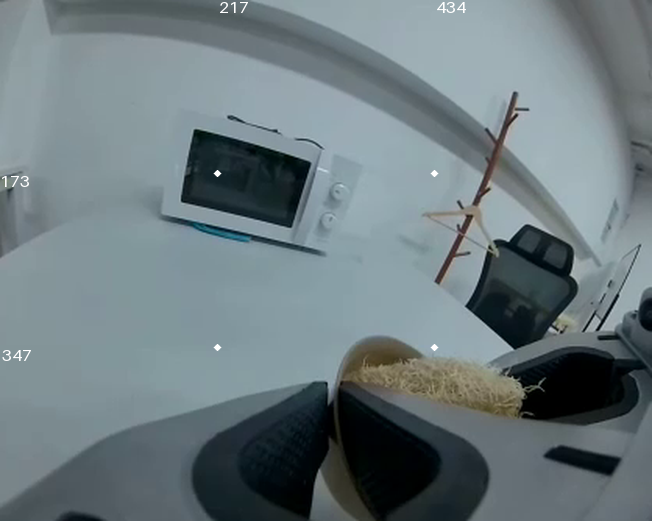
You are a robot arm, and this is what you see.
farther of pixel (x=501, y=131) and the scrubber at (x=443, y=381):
pixel (x=501, y=131)
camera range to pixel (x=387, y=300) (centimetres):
50
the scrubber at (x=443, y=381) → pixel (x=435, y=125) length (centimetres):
128
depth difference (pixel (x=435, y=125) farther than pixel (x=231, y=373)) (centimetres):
81
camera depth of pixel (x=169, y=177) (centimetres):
45
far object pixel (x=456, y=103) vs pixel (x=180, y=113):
pixel (x=456, y=103)
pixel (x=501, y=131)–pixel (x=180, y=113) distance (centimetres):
129
